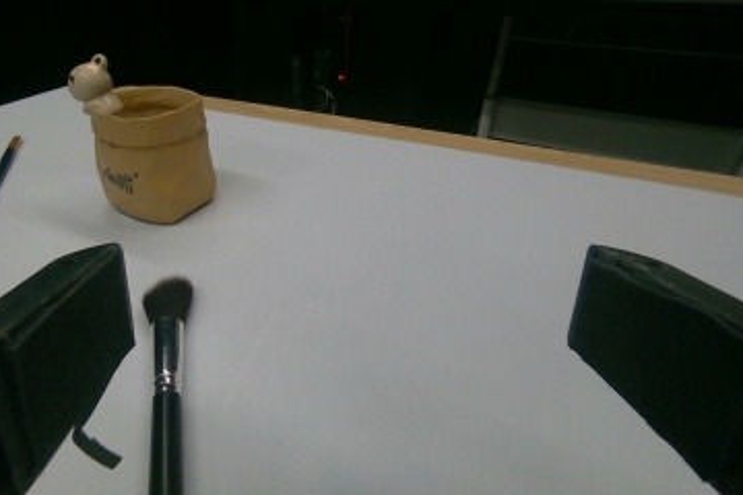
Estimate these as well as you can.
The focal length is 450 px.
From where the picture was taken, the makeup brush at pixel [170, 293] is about 231mm away.
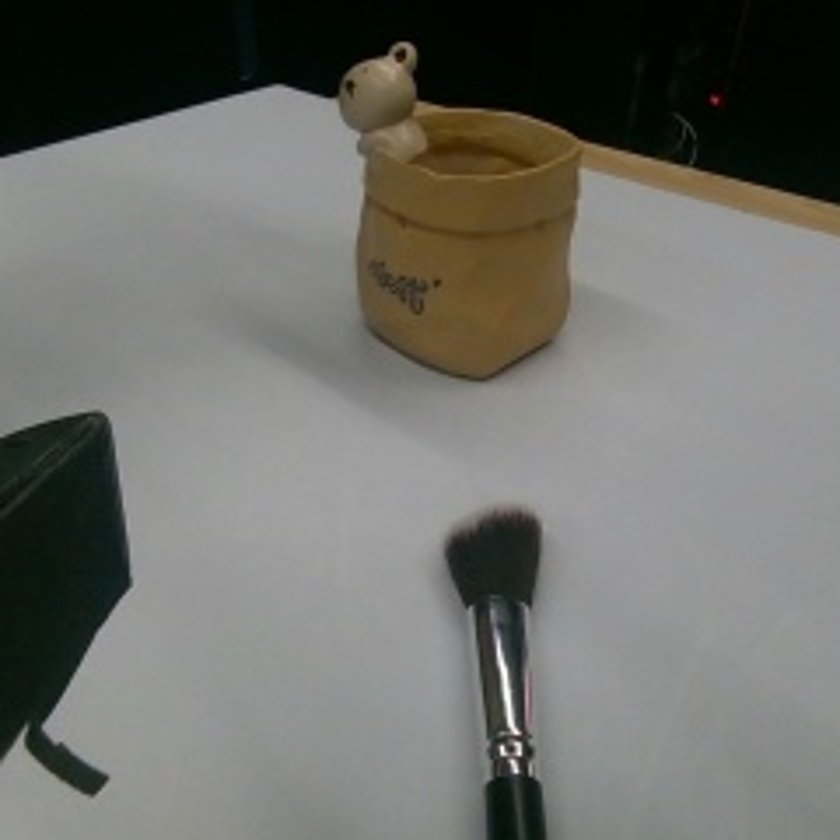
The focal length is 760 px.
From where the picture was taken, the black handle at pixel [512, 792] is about 150mm away.
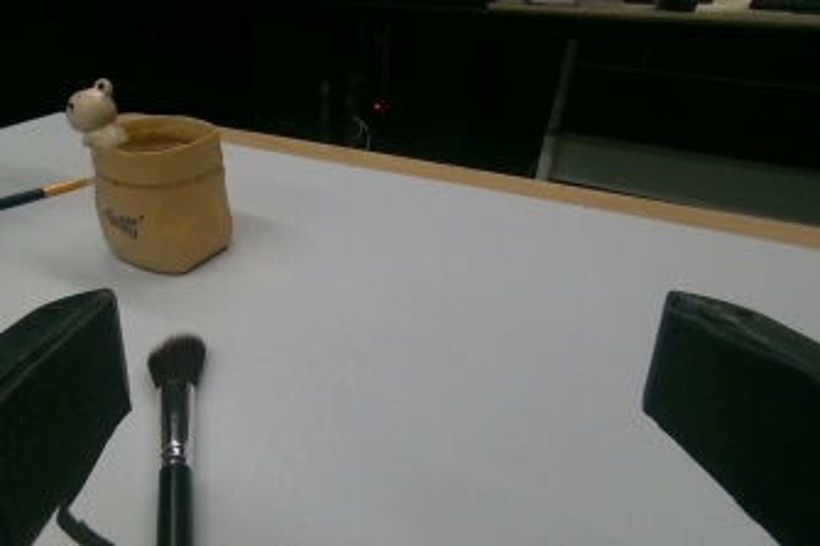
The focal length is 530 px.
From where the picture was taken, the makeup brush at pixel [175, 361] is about 237mm away.
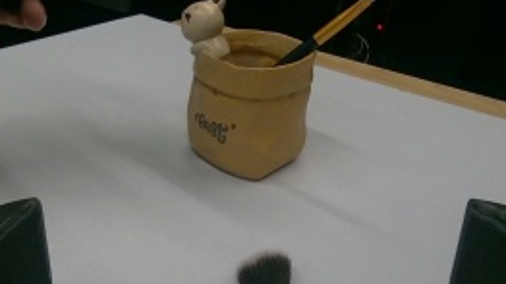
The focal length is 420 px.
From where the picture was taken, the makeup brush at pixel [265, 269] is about 198mm away.
